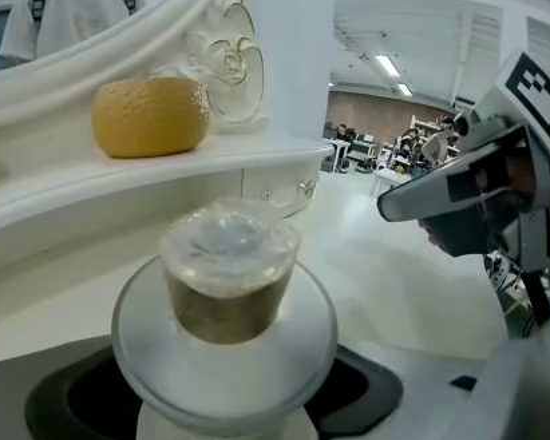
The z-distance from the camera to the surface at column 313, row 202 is 14 inches.
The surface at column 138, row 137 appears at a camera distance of 4 inches.
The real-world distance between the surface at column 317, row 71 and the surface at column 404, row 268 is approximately 20 inches.
